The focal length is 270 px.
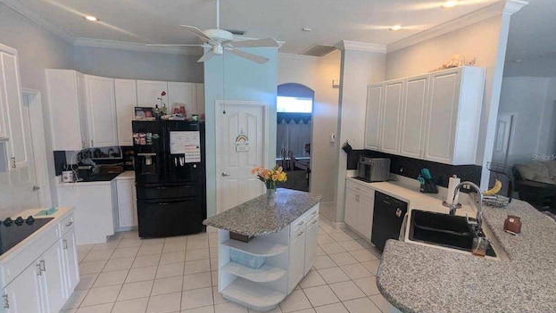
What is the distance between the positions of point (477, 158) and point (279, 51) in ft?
11.1

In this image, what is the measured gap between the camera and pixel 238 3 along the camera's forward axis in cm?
265

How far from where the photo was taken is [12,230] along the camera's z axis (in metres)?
2.12

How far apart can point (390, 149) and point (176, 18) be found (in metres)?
3.18

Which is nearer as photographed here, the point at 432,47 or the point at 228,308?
the point at 228,308

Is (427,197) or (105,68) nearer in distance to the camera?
(427,197)

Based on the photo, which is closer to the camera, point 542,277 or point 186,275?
point 542,277

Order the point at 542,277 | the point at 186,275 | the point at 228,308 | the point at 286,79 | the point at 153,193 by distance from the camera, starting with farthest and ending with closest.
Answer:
1. the point at 286,79
2. the point at 153,193
3. the point at 186,275
4. the point at 228,308
5. the point at 542,277

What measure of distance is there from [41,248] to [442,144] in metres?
3.87

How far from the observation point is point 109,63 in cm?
425

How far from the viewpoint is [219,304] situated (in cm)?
257

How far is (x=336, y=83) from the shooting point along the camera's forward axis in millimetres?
5160

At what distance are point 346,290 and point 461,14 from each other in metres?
3.15

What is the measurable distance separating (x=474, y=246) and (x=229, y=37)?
248 centimetres

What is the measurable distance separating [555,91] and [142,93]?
311 inches

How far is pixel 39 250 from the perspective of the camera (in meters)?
2.11

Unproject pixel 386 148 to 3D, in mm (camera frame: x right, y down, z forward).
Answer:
(1548, -114, 3785)

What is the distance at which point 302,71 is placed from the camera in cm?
506

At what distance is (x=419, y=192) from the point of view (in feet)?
11.2

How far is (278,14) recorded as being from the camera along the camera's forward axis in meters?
2.92

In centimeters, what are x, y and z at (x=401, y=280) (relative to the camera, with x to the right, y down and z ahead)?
(63, 63, 136)

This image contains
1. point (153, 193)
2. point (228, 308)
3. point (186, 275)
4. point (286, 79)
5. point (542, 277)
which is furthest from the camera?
point (286, 79)

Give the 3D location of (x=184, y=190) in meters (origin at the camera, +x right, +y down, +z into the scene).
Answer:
(-1.37, 0.50, 3.94)
